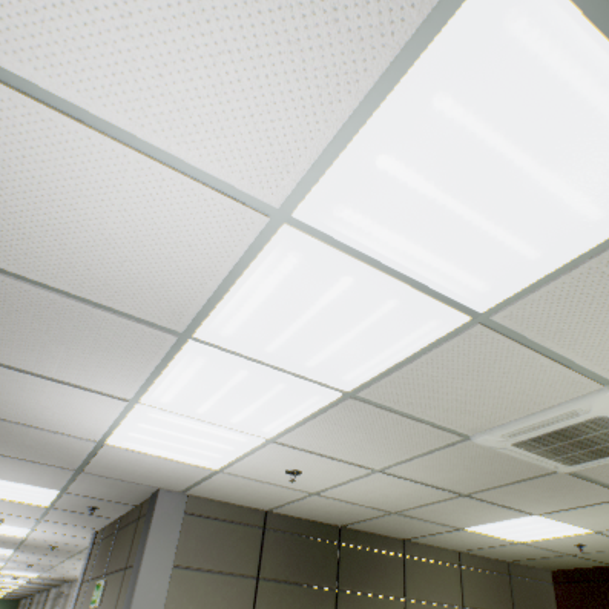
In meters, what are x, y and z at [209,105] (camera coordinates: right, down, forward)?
(-0.26, -0.56, 1.45)

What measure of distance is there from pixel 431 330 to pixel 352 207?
0.82 meters

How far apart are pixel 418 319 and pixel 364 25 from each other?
1257 mm

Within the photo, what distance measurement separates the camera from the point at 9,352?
2.78m

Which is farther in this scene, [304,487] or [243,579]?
[243,579]

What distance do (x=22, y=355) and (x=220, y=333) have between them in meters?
1.22

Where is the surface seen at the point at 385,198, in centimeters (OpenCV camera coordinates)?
(27, -34, 165)

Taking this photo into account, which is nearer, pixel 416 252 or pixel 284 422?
pixel 416 252

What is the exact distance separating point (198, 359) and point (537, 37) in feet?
6.78

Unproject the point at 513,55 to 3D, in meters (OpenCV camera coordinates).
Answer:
(0.52, -0.61, 1.25)

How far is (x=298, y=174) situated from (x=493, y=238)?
728 mm

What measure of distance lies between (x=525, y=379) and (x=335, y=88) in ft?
6.12

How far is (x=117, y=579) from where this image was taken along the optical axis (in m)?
5.17

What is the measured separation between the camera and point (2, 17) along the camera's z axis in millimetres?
1320

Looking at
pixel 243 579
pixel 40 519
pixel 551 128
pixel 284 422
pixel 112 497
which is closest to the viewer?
pixel 551 128

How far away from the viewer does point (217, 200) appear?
1.73 meters

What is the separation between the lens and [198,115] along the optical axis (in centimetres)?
148

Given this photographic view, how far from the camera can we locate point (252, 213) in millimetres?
1768

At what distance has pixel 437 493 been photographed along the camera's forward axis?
14.1 feet

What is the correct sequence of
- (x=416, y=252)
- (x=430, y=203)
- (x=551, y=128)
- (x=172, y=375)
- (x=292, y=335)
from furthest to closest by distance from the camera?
1. (x=172, y=375)
2. (x=292, y=335)
3. (x=416, y=252)
4. (x=430, y=203)
5. (x=551, y=128)

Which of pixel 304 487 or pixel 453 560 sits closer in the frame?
pixel 304 487

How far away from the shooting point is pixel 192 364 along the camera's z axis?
8.89 ft

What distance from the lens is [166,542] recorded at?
4.67 metres
